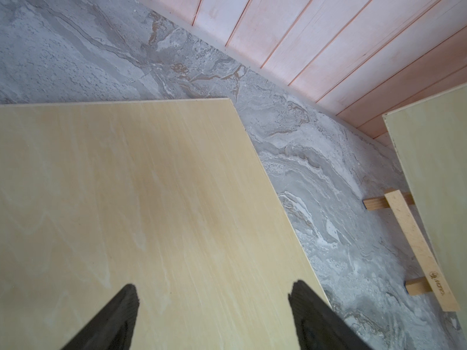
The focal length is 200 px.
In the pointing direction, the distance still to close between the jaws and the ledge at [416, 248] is 165 millimetres.
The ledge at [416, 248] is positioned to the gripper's right.
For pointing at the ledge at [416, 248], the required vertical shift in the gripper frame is down.
